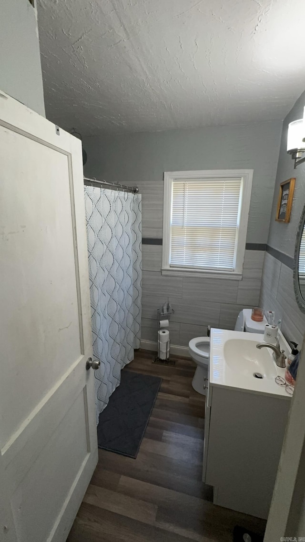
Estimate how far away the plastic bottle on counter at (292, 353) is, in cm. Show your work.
Opposite edges: (292, 341), (287, 367)
Real size ≈ 15.0 cm
Size in the image = √((292 − 287)² + (367 − 341)²) = 26 px
Focal length ≈ 230 px
Distance from the camera = focal length × real size / size in the image = 230 × 15.0 / 26 = 132.7 cm
